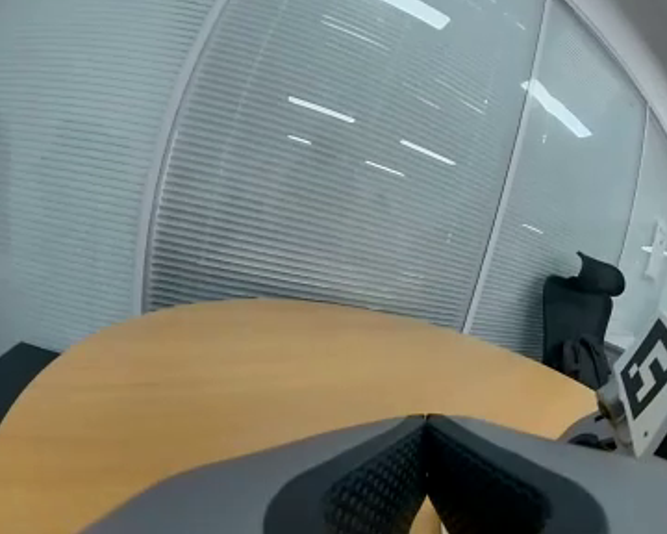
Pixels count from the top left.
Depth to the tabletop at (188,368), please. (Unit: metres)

The camera is 0.386 m from the tabletop at (188,368).

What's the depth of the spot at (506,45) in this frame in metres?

0.777 m from the camera.

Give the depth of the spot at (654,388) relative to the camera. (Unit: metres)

0.079 m from the camera.

